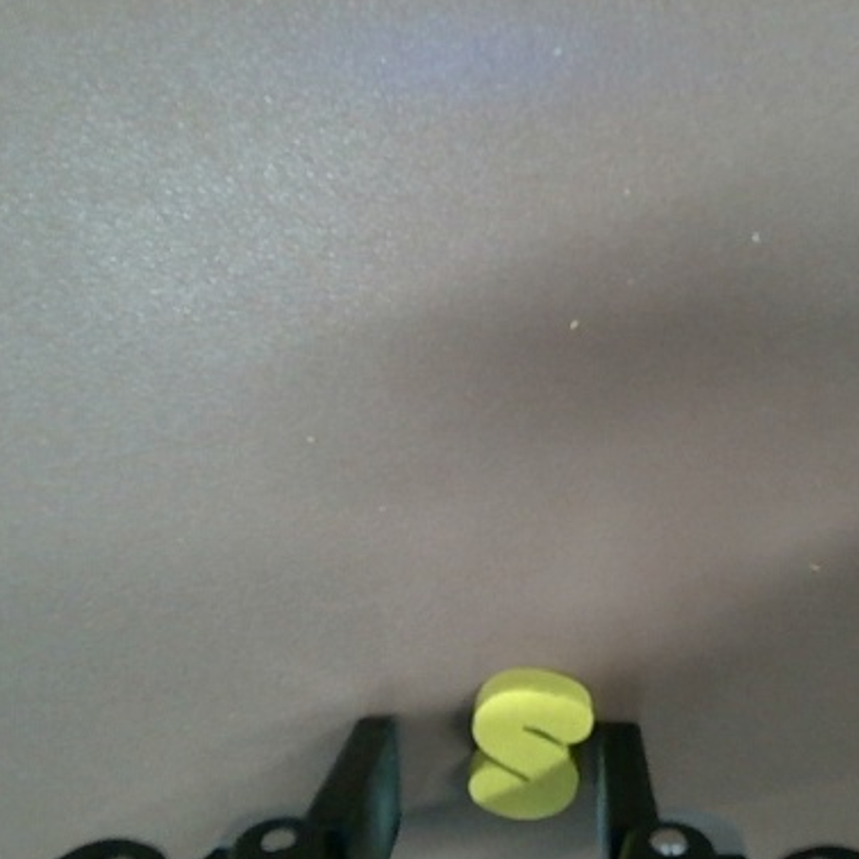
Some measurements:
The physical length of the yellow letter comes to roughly 26 mm.
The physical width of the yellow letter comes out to 15 mm.
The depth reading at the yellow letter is 144 mm.
